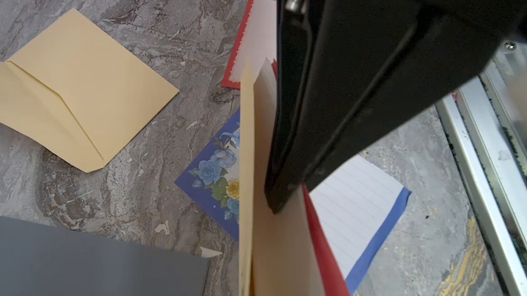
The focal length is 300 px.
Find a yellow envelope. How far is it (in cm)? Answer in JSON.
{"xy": [74, 92], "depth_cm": 34.6}
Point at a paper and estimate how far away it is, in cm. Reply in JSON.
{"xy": [359, 199], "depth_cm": 25.9}
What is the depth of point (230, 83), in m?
0.32
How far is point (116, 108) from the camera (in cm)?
33.0
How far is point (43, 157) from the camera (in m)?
0.32
